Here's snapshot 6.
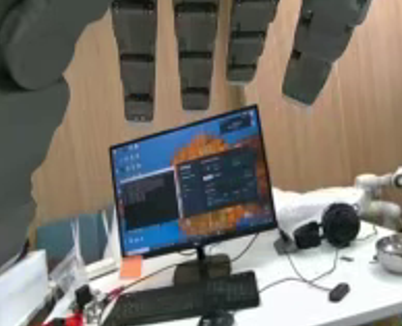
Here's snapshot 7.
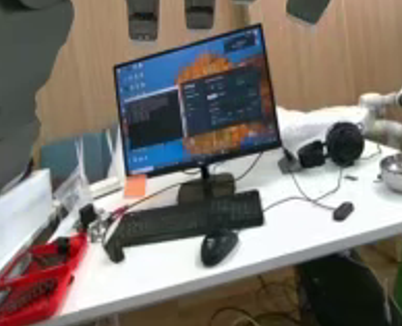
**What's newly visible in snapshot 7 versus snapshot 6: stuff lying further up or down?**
Down.

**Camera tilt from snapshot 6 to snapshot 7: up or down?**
Down.

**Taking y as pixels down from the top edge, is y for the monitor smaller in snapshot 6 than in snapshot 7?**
No.

